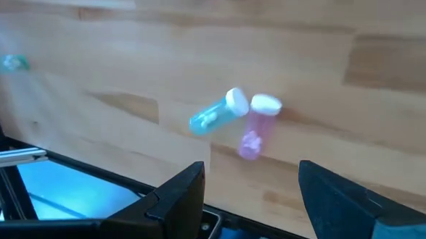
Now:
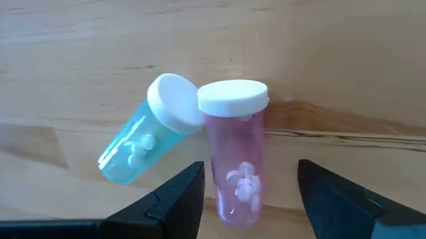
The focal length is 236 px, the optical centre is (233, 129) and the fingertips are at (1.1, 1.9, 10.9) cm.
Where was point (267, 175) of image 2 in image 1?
[270, 141]
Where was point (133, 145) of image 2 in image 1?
[205, 117]
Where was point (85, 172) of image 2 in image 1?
[169, 127]
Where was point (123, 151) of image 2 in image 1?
[200, 119]
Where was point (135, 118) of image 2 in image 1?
[213, 104]
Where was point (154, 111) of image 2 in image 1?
[229, 105]
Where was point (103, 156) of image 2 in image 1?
[189, 119]
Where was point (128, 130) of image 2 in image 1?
[207, 109]
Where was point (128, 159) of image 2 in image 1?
[201, 124]
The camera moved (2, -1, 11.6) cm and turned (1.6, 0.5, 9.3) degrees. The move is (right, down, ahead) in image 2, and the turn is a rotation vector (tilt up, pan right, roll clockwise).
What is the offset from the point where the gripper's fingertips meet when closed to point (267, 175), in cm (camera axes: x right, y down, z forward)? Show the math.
Same point in image 1: (270, 141)
Lens distortion: small
With the camera's turn undone = (270, 141) rotated by (-1.6, -0.5, -9.3) degrees = (270, 142)
Disparity in y = 142 − 175 = -33 px
Pixels from centre = 142 − 129 = 13 px
Depth = (focal length × move down − pixels from centre × move ahead) / disparity = (236 × (-1) − 13 × 11.6) / (-33) = (-236 − 150.8) / (-33) = -386.8 / (-33) = 11.7 cm
Right of the camera = (x − centre x) × depth / focal length = (267 − 233) × 11.7 / 236 = 1.7 cm
Down from the camera = (y − centre y) × depth / focal length = (175 − 129) × 11.7 / 236 = 2.3 cm
From the fingertips = (right, down, depth) − fingertips = (1.7, 2.3, 11.7) − (1.1, 1.9, 10.9) = (0.6, 0.4, 0.8) cm
Would the fingertips close on that exact spot? maybe
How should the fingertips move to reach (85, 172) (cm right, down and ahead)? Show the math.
Same point in image 1: (169, 127)
Lens distortion: small
With the camera's turn undone = (169, 127) rotated by (-1.6, -0.5, -9.3) degrees = (168, 144)
Disparity in x = 168 − 85 = 83 px
Pixels from centre = 168 − 233 = -65 px
Depth = (focal length × move right − pixels from centre × move ahead) / disparity = (236 × 2 − (-65) × 11.6) / 83 = (472 − (-754)) / 83 = 1226 / 83 = 14.8 cm
Right of the camera = (x − centre x) × depth / focal length = (85 − 233) × 14.8 / 236 = -9.3 cm
Down from the camera = (y − centre y) × depth / focal length = (172 − 129) × 14.8 / 236 = 2.7 cm
From the fingertips = (right, down, depth) − fingertips = (-9.3, 2.7, 14.8) − (1.1, 1.9, 10.9) = (-10.4, 0.8, 3.9) cm
Would the fingertips close on that exact spot? no
